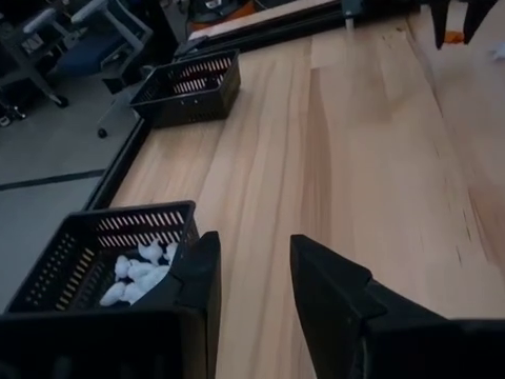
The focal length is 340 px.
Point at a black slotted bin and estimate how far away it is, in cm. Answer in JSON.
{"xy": [205, 96], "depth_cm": 44.9}
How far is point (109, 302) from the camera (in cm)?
30.7
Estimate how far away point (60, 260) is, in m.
0.331
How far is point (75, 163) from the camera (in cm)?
234.7
